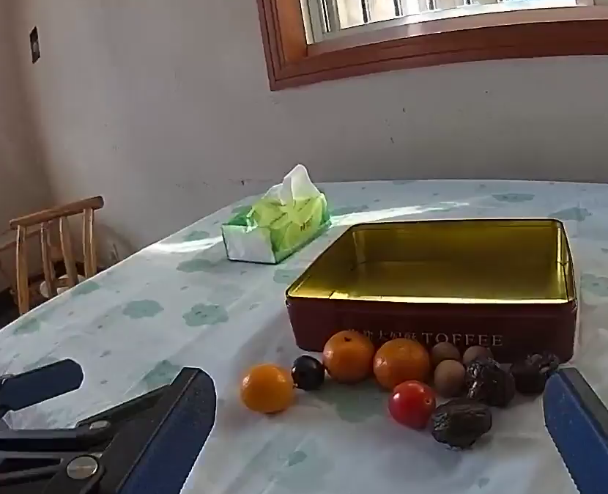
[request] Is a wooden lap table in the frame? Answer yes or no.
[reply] no
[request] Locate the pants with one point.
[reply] I don't see the pants anywhere in the frame.
